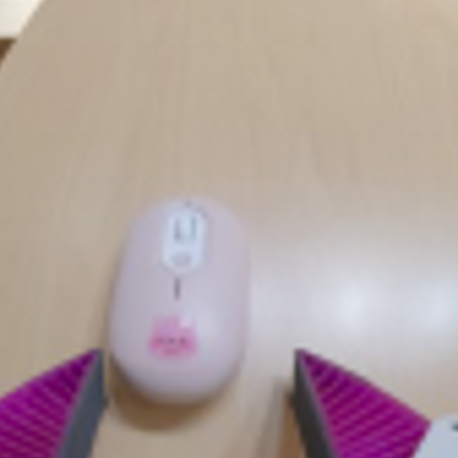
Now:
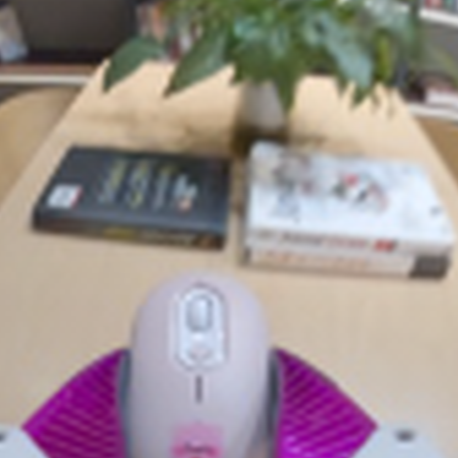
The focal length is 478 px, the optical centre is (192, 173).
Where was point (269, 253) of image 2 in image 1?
out of view
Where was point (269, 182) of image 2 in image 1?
out of view
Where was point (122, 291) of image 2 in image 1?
out of view
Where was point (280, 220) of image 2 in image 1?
out of view
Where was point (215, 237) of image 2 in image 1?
out of view
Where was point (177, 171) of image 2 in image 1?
out of view
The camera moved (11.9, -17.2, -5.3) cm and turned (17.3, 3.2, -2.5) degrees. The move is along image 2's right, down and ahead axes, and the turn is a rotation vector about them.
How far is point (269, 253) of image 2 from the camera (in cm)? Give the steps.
Same point in image 1: out of view, so can't triangulate
Depth by eye ≈ 55.2 cm
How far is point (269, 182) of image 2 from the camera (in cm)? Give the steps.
Same point in image 1: out of view, so can't triangulate
Depth by eye ≈ 62.0 cm
